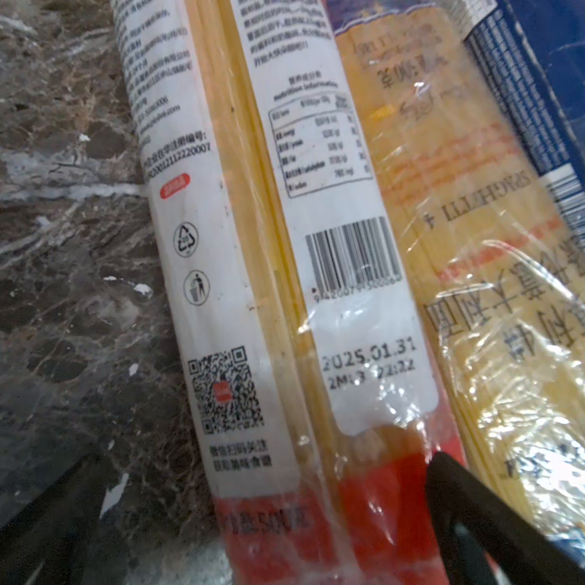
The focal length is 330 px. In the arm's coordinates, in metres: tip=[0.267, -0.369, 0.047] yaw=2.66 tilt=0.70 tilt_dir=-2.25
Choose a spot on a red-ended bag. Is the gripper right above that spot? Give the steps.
Red-ended bag: pixel (310, 304)
Spot straight below the gripper: (258, 469)
Offset right in the image ~ 0.015 m
Offset up in the image ~ 0.045 m
Image right, in the arm's axes = (cos(yaw), sin(yaw)) = (cos(2.66), sin(2.66)) = (-0.886, 0.463)
Image up, in the arm's axes = (-sin(yaw), cos(yaw)) = (-0.463, -0.886)
Move = offset right * image right + offset up * image up = 0.015 * (-0.886, 0.463) + 0.045 * (-0.463, -0.886) = (-0.034, -0.033) m
Target = tip + move = (0.267, -0.369) + (-0.034, -0.033) = (0.233, -0.402) m
Distance to move = sqrt((-0.034)**2 + (-0.033)**2) = 0.047 m
Lined up (within 0.02 m)? 0.047 >= 0.02, so no
